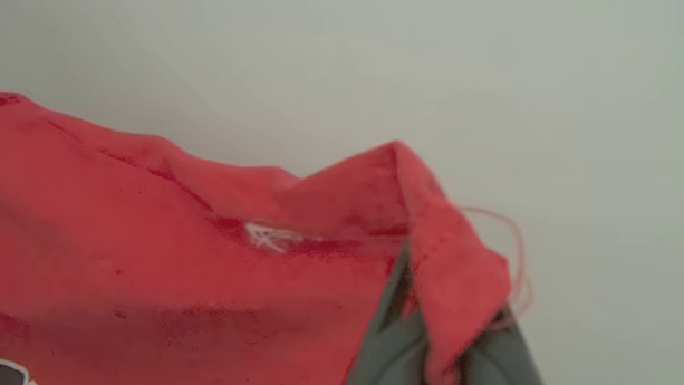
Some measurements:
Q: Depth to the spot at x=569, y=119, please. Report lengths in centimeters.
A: Roughly 22.9 centimeters.
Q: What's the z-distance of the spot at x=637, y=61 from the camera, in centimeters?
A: Approximately 22.0 centimeters.
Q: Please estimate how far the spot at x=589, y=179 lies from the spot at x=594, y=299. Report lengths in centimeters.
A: Best guess: 6.1 centimeters.
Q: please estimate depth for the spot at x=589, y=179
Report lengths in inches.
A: The depth is 9.2 inches.
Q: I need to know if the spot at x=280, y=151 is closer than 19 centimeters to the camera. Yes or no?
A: no
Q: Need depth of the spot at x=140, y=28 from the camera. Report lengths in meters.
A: 0.310 meters from the camera.
